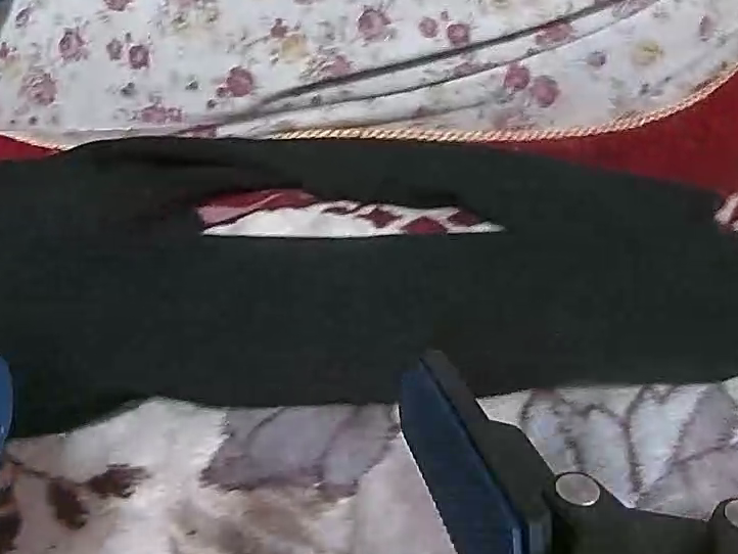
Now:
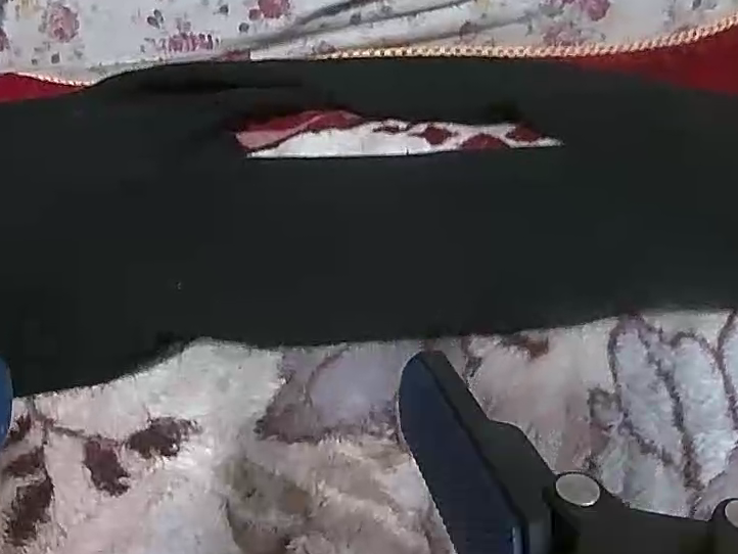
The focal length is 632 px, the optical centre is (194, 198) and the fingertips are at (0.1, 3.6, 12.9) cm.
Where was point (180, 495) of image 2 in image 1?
[131, 531]
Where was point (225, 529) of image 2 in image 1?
out of view
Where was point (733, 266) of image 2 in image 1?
[659, 342]
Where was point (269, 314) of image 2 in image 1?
[217, 376]
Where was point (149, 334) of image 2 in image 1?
[108, 390]
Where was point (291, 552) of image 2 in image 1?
out of view
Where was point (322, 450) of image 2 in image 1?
[256, 497]
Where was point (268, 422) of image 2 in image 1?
[211, 472]
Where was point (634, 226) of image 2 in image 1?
[560, 306]
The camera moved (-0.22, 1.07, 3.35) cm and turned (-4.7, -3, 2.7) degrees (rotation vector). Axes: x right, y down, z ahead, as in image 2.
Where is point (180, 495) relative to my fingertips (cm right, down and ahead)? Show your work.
Match in image 1: (131, 531)
Lens distortion: too large to triangulate
Depth by eye ≈ 20.1 cm
Right of the camera ≈ -0.5 cm
Down from the camera ≈ 10.3 cm
From the fingertips = (right, down, depth) - fingertips = (-0.5, 10.3, 20.1) - (0.1, 3.6, 12.9) = (-0.6, 6.7, 7.2) cm
Is that point where the fingertips would close? no
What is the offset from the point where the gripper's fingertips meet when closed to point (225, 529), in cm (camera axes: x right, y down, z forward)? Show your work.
Match in image 1: out of view, so can't triangulate
Depth by eye ≈ 18.6 cm
Right of the camera ≈ 1.0 cm
Down from the camera ≈ 10.8 cm
From the fingertips = (right, down, depth) - fingertips = (1.0, 10.8, 18.6) - (0.1, 3.6, 12.9) = (0.9, 7.2, 5.7) cm
Is that point where the fingertips would close? no
